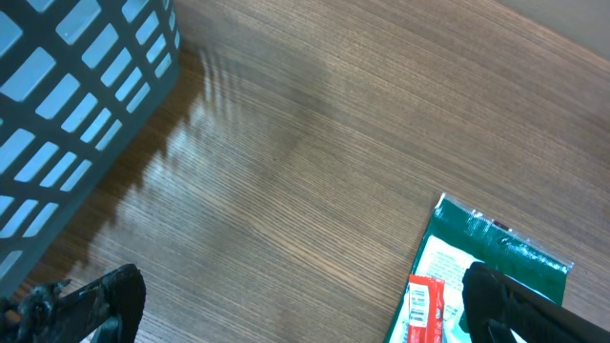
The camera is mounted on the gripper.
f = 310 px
Which of these is closer to the viewer: the surface at x=516, y=20 or the surface at x=522, y=251? Tell me briefly.
Looks like the surface at x=522, y=251.
Which of these is closer to the viewer: the surface at x=146, y=112 or the surface at x=133, y=58? Tell me briefly.
Looks like the surface at x=133, y=58.
Compute the depth of the surface at x=199, y=60 in camera coordinates. (in centimeters) No need to be exact. Tell me briefly.
Its depth is about 32 cm.
Check: the surface at x=185, y=66 nearer than 70 cm to camera? Answer yes or no.
Yes.
Estimate the distance between the camera and the surface at x=416, y=198. (in centimeters) No need to be exact. Tell me briefly.
30 cm from the camera.
